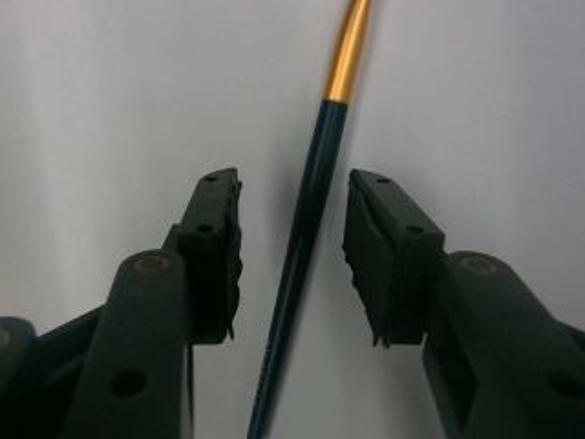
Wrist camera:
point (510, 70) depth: 4.2 in.
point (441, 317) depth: 3.0 in.
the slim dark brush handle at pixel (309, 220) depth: 4.6 in.
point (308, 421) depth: 5.0 in.
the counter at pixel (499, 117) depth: 4.2 in.
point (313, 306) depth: 4.8 in.
